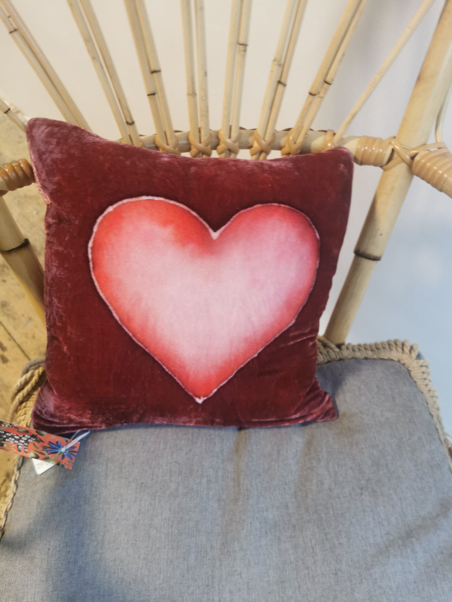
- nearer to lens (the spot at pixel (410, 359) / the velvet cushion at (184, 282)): velvet cushion at (184, 282)
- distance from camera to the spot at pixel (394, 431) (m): 0.844
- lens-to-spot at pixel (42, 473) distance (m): 0.804
